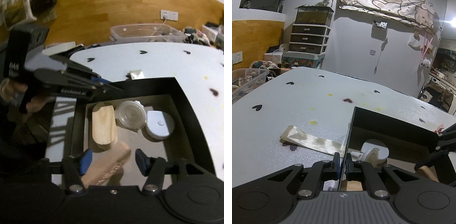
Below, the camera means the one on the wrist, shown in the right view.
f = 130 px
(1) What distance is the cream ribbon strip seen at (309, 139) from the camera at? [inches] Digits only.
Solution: 8.9
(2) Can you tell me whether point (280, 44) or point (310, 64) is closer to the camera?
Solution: point (310, 64)
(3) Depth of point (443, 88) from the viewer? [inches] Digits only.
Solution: 43.6
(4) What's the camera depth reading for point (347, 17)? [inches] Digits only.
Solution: 40.6
